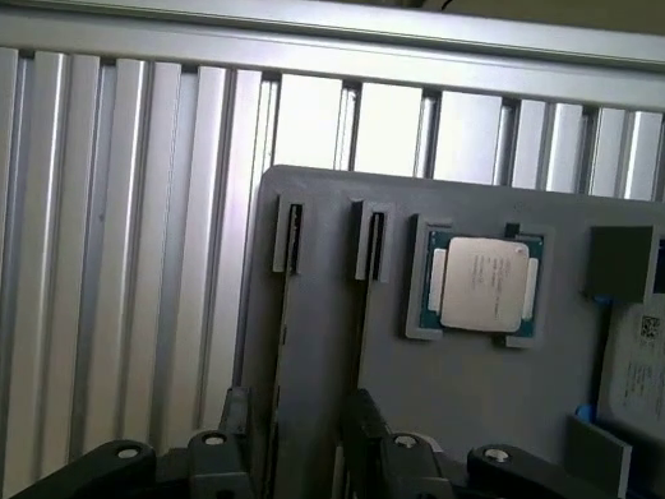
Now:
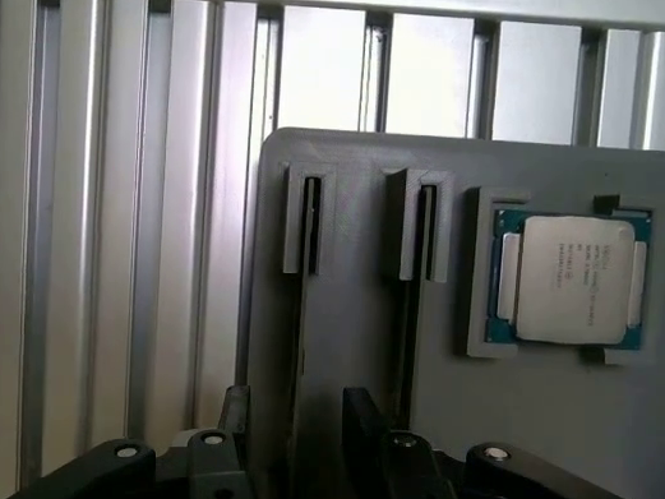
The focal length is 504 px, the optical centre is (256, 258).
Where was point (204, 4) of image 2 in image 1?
[223, 71]
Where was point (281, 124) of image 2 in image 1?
[276, 161]
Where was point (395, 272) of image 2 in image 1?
[352, 274]
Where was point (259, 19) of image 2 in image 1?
[263, 82]
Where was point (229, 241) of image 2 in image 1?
[234, 247]
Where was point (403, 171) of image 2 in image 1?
[361, 202]
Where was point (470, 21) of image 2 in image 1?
[419, 89]
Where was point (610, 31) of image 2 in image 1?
[523, 101]
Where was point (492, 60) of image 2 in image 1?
[435, 119]
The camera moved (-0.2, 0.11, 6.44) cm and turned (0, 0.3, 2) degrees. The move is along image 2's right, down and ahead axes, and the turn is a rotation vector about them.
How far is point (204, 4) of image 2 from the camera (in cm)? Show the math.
Same point in image 1: (223, 71)
Lens distortion: small
Corrected for the turn = (223, 71) rotated by (0, -0.3, -2) degrees = (214, 72)
Parallax in y = 72 - 4 = 68 px
Pixels from centre = 72 - 258 = -186 px
Depth = (focal length · move down - pixels from centre · move ahead) / parallax = (504 · 0.11 - (-186) · 6.44) / 68 = (55.44 - (-1197.84)) / 68 = 1253.28 / 68 = 18.4 cm
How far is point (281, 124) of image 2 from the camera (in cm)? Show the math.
Same point in image 1: (276, 161)
Lens distortion: small
Corrected for the turn = (276, 161) rotated by (0, -0.3, -2) degrees = (270, 160)
Parallax in y = 160 - 124 = 36 px
Pixels from centre = 160 - 258 = -98 px
Depth = (focal length · move down - pixels from centre · move ahead) / parallax = (504 · 0.11 - (-98) · 6.44) / 36 = (55.44 - (-631.12)) / 36 = 686.56 / 36 = 19.1 cm
